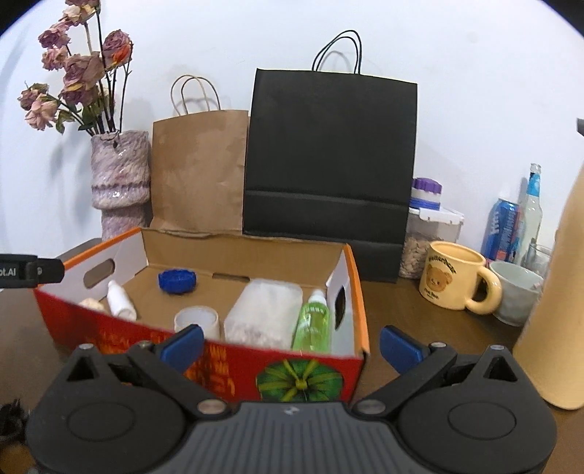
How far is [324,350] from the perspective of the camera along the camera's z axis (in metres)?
0.225

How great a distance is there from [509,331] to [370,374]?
247mm

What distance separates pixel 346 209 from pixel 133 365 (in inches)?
14.62

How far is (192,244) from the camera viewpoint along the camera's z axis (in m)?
0.395

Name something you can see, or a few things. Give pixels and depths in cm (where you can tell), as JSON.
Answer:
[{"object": "blue cap", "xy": [177, 281], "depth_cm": 33.8}, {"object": "clear plastic container", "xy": [265, 310]}, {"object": "white spray bottle", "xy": [120, 301], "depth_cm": 26.3}, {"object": "yellow bear mug", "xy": [453, 279], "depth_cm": 33.7}, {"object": "tan cylinder", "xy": [555, 314]}, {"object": "small white round tub", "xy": [197, 321]}]

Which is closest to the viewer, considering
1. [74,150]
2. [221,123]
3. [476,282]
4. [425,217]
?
[476,282]

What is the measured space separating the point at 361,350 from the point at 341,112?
0.339 m

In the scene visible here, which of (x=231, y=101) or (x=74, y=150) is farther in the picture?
(x=74, y=150)

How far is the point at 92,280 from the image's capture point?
0.287 meters

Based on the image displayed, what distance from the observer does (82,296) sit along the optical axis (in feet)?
0.877

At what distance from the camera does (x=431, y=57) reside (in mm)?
377

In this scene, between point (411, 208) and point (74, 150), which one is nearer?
point (411, 208)

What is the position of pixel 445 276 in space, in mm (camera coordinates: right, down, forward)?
(216, 20, 343)

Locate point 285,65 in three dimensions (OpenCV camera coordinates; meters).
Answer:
(-0.015, -0.380, 0.419)

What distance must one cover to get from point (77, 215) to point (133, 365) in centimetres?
76.6

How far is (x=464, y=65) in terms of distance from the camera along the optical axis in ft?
1.210

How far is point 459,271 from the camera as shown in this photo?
12.98 inches

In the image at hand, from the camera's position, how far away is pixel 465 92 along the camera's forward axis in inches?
15.56
